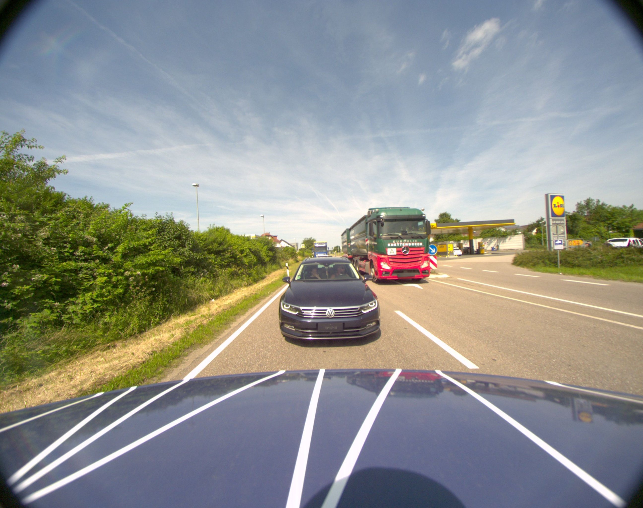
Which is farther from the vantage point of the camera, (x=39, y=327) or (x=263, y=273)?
(x=263, y=273)

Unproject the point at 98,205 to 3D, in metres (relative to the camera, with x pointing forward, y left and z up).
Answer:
(8.36, 8.32, 1.88)

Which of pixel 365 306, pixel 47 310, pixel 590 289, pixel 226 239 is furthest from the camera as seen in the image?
pixel 226 239

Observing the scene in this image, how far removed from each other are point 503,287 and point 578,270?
342 inches

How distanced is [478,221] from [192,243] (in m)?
44.5

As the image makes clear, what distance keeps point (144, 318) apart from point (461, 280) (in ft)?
44.5

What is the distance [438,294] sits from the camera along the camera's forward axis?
8.59m

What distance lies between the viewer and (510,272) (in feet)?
51.2

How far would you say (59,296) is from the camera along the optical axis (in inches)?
218

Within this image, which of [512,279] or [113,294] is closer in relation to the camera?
[113,294]

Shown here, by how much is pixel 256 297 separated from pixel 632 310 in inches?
428

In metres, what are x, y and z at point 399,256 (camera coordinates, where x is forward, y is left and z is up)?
(11.13, -3.77, 0.03)

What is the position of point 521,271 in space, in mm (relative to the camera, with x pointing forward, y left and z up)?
(15570, -13721, -1050)

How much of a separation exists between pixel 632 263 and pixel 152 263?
22.2 m

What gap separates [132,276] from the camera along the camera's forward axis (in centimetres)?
675

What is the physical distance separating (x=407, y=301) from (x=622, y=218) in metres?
87.5

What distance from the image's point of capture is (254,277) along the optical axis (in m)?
16.1

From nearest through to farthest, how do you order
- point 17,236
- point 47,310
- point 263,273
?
point 17,236, point 47,310, point 263,273

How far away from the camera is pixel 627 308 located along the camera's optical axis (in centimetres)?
590

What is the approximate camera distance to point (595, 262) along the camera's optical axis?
43.2 ft

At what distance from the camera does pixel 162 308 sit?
23.8 feet

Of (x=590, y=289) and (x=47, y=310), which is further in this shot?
(x=590, y=289)

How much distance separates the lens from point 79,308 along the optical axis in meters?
5.50
